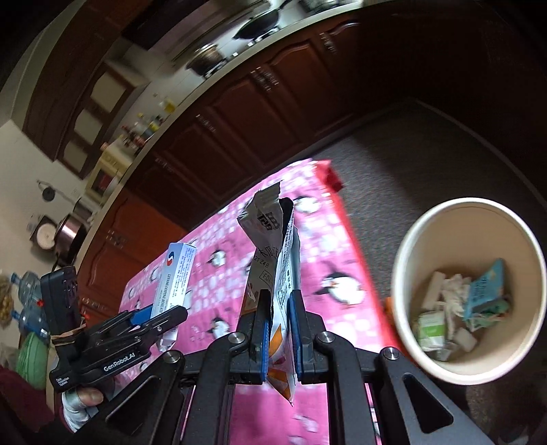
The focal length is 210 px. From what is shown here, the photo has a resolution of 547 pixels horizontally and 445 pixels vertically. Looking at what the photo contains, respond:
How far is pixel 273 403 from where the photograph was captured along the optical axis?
0.514 feet

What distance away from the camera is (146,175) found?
3.944ft

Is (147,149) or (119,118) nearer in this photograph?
(147,149)

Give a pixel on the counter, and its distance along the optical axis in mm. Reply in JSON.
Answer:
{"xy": [197, 93], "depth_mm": 878}

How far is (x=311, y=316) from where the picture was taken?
97 mm

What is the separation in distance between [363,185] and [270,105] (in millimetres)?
677

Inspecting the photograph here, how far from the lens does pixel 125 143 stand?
4.006 feet

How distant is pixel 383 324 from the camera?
0.549ft

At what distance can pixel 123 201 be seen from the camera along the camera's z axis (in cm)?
118.0

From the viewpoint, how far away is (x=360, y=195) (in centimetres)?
92.5

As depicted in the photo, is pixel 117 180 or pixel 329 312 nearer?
pixel 329 312

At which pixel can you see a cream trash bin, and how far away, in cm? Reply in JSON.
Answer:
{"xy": [403, 308], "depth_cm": 22.7}

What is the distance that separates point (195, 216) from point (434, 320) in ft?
5.196

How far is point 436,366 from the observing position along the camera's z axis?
0.528 ft

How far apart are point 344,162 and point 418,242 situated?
0.971 meters

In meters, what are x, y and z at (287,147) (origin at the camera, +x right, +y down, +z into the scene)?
(0.076, -0.599, 1.234)

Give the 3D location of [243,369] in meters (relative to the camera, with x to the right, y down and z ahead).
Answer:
(-0.011, 0.046, 0.067)

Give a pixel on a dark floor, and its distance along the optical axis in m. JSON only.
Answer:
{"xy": [427, 164], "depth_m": 0.750}

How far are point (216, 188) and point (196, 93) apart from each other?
67.2cm

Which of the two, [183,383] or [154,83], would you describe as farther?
[154,83]
